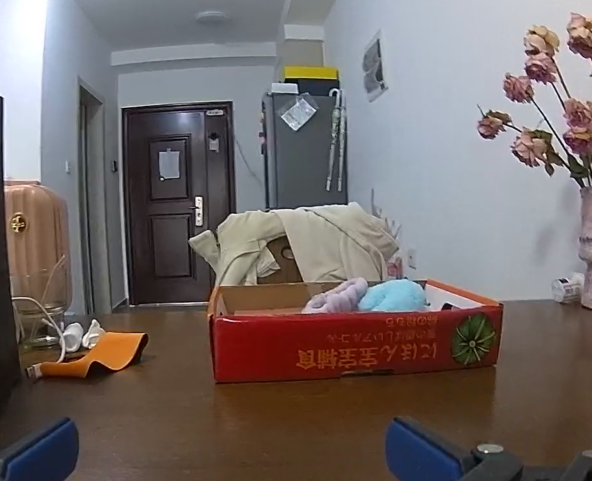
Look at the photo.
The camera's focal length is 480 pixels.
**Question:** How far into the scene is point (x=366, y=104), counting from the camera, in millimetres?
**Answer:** It's roughly 2785 millimetres from the lens.

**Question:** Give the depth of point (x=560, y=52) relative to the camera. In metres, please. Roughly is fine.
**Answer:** Close to 1.00 metres.

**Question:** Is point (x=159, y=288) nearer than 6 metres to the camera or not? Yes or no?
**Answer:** Yes

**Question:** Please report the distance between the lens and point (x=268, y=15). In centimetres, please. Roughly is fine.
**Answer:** Point (x=268, y=15) sits about 392 centimetres away.

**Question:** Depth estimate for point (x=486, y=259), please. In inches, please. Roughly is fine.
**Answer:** That's 59 inches.

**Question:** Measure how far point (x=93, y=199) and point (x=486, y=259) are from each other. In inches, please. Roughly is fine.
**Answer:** I'd say 139 inches.

